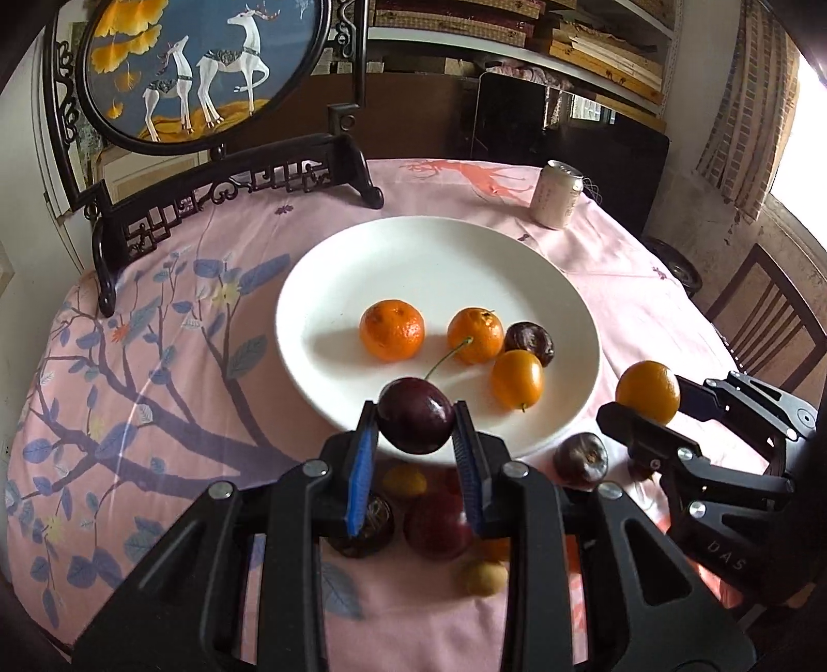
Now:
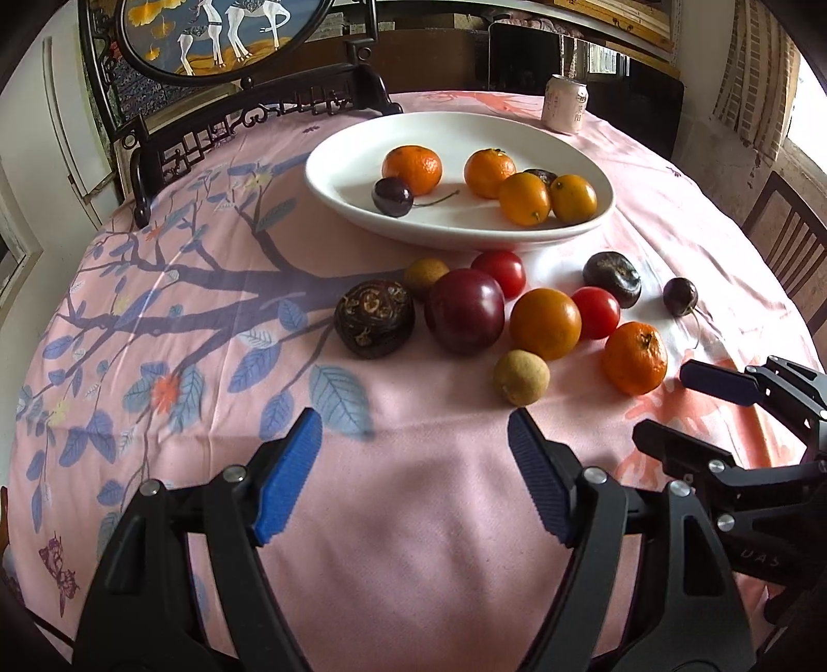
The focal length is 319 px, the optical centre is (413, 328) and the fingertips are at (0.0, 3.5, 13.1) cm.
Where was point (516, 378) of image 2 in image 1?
[478, 588]
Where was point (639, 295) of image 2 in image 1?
[602, 477]
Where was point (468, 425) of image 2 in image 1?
[438, 609]
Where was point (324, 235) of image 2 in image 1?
[299, 405]
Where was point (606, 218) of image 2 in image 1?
[591, 395]
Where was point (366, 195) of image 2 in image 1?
[343, 351]
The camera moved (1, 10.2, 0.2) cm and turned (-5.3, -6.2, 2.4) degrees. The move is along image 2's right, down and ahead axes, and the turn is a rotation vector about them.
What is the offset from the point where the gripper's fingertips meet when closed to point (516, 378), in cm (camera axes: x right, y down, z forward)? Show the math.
Same point in image 1: (478, 588)
Lens distortion: too large to triangulate
Estimated depth ≈ 13.2 cm
Right of the camera ≈ 4.5 cm
Down from the camera ≈ 2.2 cm
Offset = (right, down, depth) − fingertips = (4.5, 2.2, 13.2) − (0.0, 3.5, 13.1) = (4.5, -1.3, 0.1) cm
Between the fingers? maybe
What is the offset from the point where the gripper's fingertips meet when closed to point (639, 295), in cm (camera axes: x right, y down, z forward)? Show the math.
Same point in image 1: (602, 477)
Lens distortion: too large to triangulate
Estimated depth ≈ 16.5 cm
Right of the camera ≈ 14.4 cm
Down from the camera ≈ -2.1 cm
Offset = (right, down, depth) − fingertips = (14.4, -2.1, 16.5) − (0.0, 3.5, 13.1) = (14.4, -5.6, 3.4) cm
Between the fingers? no
